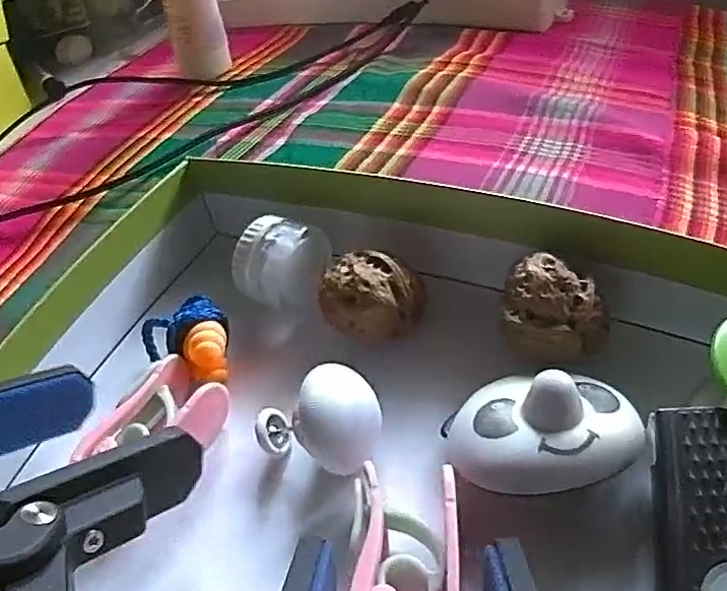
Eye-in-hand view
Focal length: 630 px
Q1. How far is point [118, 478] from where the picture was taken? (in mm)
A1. ~117 mm

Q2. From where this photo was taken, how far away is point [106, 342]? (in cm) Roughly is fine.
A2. ~19 cm

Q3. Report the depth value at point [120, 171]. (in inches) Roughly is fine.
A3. ~12 in

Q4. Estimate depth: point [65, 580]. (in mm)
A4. ~85 mm

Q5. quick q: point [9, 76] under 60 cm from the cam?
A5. yes

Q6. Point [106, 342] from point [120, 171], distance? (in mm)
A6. ~134 mm

